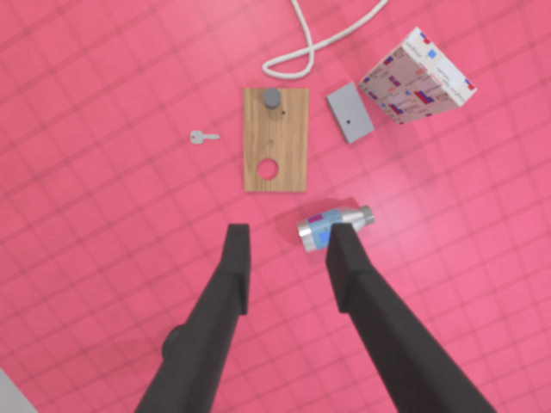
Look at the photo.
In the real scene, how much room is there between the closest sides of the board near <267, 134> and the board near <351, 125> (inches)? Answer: 1.0 inches
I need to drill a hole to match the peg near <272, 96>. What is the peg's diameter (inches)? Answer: 1.0 inches
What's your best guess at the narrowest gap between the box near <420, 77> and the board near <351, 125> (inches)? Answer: 0.3 inches
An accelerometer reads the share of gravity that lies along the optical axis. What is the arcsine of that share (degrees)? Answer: 80 deg
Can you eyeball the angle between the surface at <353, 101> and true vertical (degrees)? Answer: 90 deg
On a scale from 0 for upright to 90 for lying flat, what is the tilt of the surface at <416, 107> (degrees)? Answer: 0 deg
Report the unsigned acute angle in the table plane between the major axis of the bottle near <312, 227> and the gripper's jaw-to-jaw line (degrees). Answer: 20 deg
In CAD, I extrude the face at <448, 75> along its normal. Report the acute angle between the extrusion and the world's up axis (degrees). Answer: 0 deg
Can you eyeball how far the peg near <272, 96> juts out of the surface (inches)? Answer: 0.9 inches
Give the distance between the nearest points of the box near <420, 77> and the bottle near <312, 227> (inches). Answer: 5.0 inches
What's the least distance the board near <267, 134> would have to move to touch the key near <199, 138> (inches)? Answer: 1.4 inches
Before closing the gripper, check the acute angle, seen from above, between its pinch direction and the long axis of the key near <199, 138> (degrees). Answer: 0 deg
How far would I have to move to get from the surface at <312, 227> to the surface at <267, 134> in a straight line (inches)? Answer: 6.0 inches
